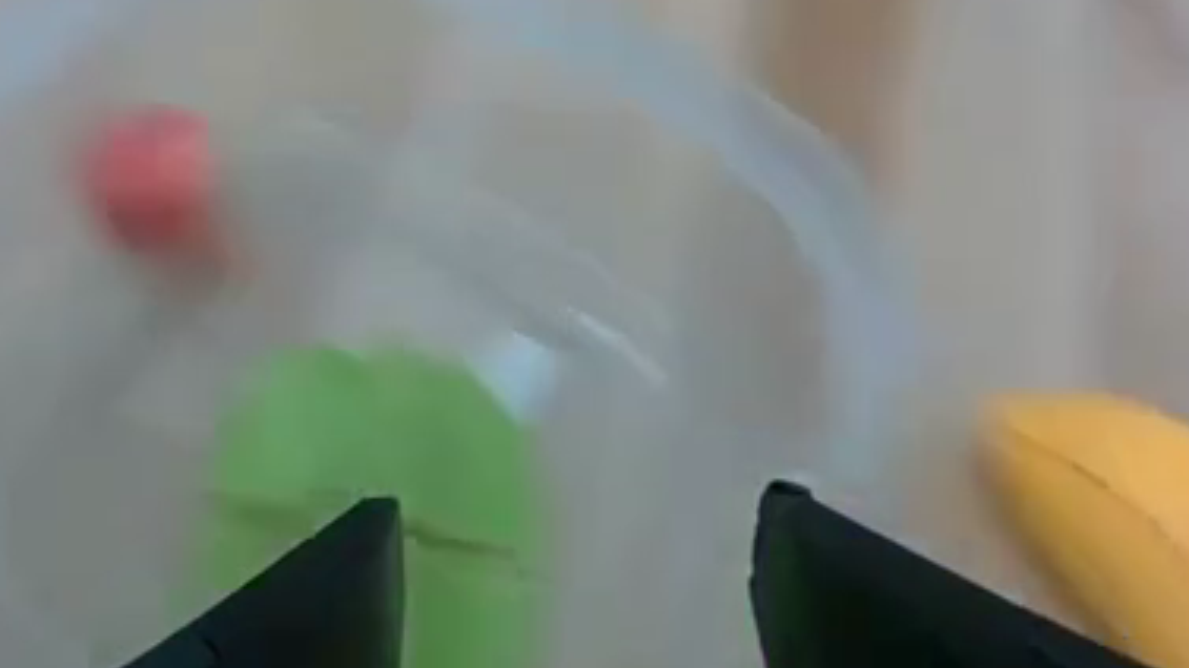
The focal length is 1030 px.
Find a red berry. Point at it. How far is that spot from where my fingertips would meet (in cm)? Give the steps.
Where the fingertips would meet: pixel (570, 539), depth: about 11.0 cm
Red berry: pixel (146, 174), depth: about 19.1 cm
Forward = object depth - fingertip depth = 19.1 - 11.0 = 8.1 cm
Right of the fingertips: about -7.2 cm
Down from the fingertips: about -5.4 cm
Total distance = sqrt(forward^2 + right^2 + down^2) = sqrt(8.1^2 + (-7.2)^2 + (-5.4)^2) = 12.1 cm
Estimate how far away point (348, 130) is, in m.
0.23
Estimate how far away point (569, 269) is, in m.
0.21
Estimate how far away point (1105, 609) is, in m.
0.17
